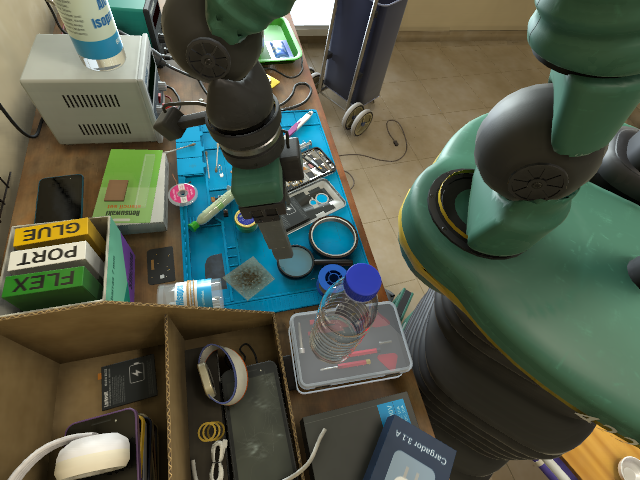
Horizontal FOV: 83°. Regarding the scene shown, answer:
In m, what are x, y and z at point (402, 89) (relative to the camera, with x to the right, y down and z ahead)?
(0.491, -0.896, 2.166)

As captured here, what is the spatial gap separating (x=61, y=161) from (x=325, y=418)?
634mm

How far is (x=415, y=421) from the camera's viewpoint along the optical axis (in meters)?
0.455

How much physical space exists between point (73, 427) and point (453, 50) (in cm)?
281.1

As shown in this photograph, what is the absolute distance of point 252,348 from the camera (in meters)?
0.522

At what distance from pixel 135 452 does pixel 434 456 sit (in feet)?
1.055

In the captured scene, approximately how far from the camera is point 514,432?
565 mm

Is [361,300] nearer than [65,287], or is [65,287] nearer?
[361,300]

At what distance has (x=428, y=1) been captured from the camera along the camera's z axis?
226.1 centimetres

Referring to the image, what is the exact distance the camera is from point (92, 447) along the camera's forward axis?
1.075ft

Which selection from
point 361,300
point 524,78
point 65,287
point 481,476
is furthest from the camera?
point 524,78

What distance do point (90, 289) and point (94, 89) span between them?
13.89 inches

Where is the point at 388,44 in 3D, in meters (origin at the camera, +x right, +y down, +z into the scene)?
(0.316, -0.902, 1.679)

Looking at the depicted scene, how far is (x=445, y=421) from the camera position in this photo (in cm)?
66.1

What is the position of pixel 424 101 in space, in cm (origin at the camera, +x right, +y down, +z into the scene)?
(61.2, -81.1, 213.1)

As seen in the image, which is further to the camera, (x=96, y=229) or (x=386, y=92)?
(x=386, y=92)

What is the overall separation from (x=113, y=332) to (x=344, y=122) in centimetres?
160.3

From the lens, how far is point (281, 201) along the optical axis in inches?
14.47

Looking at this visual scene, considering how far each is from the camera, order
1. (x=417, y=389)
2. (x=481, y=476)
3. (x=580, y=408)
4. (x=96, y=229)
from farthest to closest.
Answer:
1. (x=481, y=476)
2. (x=417, y=389)
3. (x=96, y=229)
4. (x=580, y=408)

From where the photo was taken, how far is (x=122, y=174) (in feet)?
2.052

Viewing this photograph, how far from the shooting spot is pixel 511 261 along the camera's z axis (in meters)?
0.405

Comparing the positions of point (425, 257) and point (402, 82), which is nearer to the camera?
point (425, 257)

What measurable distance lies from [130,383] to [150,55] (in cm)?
56.1
